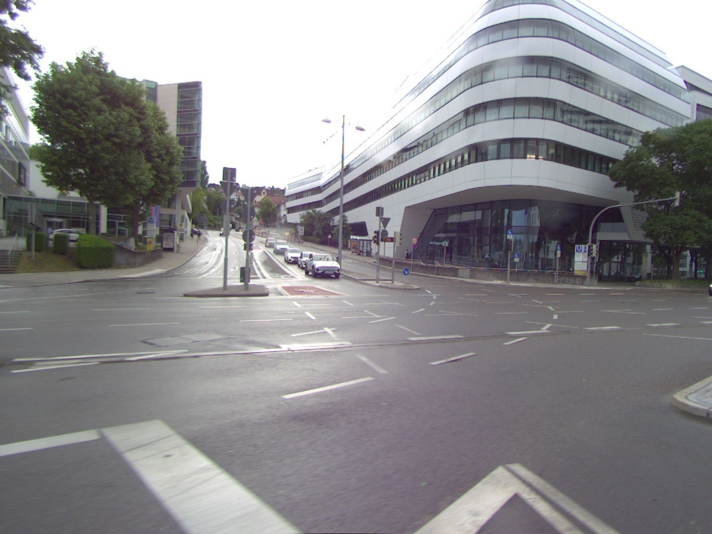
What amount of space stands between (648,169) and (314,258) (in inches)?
1310

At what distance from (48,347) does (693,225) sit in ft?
164

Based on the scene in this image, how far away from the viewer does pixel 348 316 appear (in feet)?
42.1

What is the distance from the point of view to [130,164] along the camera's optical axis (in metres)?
36.6

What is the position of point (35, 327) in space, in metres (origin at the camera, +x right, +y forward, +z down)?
(-7.25, 9.72, 1.31)

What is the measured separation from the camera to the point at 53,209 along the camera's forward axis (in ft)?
209

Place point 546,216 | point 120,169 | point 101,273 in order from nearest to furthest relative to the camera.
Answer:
1. point 101,273
2. point 120,169
3. point 546,216

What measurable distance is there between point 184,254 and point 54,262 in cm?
1763

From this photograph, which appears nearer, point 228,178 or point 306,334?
point 306,334

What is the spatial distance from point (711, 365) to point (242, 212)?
16.8 metres

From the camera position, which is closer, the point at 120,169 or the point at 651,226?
the point at 120,169

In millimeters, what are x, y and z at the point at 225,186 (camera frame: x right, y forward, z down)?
(-5798, 19260, -3408)

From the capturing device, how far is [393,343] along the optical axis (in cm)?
929

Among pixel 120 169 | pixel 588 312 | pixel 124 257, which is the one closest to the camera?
pixel 588 312

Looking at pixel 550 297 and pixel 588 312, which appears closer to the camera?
pixel 588 312

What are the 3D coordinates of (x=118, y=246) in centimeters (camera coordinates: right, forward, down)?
(-1776, 3223, -145)

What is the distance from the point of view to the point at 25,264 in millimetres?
26063

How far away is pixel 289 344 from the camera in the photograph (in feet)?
28.5

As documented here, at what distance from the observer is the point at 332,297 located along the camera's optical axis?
18093 mm

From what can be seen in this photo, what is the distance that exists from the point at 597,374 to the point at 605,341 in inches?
138

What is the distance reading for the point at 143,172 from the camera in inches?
1510

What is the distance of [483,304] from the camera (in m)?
17.6

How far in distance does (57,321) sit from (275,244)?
156 ft
